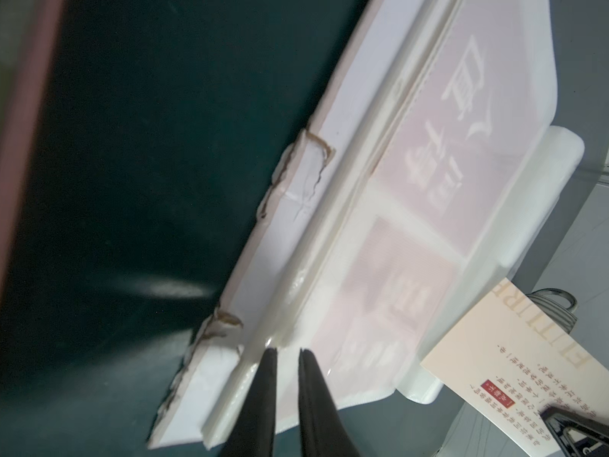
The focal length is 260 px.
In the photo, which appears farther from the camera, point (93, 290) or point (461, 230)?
point (461, 230)

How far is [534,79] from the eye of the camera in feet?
0.485

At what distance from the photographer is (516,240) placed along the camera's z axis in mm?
216

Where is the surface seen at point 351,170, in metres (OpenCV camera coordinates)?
(0.016, -0.019, 0.090)

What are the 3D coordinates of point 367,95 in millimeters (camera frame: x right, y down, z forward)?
(21, -42, 85)

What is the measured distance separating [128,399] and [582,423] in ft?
1.054

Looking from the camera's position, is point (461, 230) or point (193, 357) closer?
point (193, 357)

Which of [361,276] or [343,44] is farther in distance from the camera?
[361,276]

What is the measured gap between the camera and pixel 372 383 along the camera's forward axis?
0.184 metres

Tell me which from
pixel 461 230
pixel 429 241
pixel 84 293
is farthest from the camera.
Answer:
pixel 461 230

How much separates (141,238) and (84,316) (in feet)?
0.077

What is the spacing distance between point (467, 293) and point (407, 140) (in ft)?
0.552

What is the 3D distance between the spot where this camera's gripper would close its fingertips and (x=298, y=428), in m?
0.084

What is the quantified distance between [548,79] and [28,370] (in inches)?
10.46

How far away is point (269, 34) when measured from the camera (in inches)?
2.48

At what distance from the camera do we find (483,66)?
0.113 metres

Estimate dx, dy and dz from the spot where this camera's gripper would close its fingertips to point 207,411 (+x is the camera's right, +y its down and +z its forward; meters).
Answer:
(-0.032, 0.017, 0.001)

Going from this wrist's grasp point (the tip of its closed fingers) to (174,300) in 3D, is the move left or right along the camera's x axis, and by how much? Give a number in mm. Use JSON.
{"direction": "left", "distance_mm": 34}

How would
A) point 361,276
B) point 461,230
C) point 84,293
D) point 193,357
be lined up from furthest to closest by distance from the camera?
point 461,230 → point 361,276 → point 193,357 → point 84,293

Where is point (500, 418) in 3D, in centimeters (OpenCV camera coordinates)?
(16.9, 15.4, 23.4)

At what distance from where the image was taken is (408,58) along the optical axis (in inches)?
3.42

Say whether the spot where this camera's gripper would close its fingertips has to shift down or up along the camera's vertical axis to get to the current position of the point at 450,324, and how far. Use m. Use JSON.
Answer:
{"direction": "down", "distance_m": 0.025}

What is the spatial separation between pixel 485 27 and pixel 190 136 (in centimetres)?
12.1

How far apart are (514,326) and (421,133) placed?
0.194 m

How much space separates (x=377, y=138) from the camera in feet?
0.303

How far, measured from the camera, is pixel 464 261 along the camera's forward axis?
0.202 metres

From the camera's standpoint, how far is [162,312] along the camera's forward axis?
0.246ft
